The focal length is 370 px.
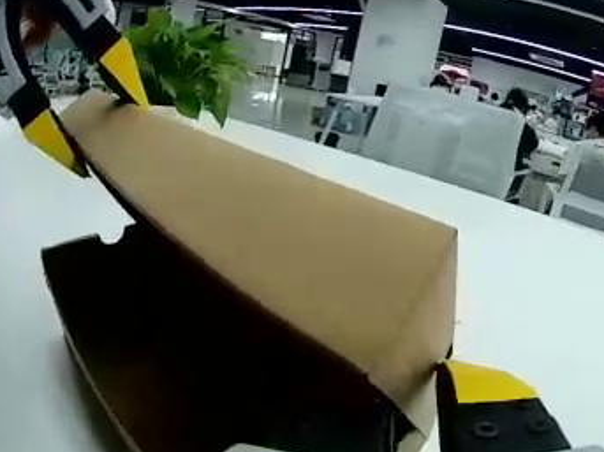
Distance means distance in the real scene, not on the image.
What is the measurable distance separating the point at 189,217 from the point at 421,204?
2.331ft

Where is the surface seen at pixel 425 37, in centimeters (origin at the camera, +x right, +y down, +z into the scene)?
(161.4, -264.1, 448.8)

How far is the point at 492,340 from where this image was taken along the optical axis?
1.201 feet

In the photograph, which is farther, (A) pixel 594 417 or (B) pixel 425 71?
(B) pixel 425 71

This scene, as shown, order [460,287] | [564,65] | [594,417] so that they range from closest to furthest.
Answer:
1. [594,417]
2. [460,287]
3. [564,65]

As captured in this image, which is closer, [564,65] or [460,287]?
[460,287]

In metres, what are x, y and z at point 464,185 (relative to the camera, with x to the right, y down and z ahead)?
(0.452, -0.112, 0.965)

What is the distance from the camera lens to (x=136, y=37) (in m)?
0.629

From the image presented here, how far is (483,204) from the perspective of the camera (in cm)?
81.3

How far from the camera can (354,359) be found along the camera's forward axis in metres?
0.069

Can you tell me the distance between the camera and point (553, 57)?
3.806 m

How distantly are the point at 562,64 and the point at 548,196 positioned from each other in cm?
308.5

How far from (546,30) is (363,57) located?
2.701 meters

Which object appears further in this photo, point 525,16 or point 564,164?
point 525,16

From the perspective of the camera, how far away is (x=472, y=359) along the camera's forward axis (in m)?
0.338

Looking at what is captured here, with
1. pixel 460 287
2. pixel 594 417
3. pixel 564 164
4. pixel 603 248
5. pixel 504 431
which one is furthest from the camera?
pixel 564 164

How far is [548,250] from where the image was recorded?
1.979 feet

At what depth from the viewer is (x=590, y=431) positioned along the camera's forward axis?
22.8 centimetres

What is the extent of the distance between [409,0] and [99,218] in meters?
5.251

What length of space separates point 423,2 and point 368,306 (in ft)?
18.048

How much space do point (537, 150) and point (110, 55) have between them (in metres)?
2.907

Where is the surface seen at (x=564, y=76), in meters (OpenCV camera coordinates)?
(3.456, -2.038, 3.786)

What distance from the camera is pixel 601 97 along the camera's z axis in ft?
7.449
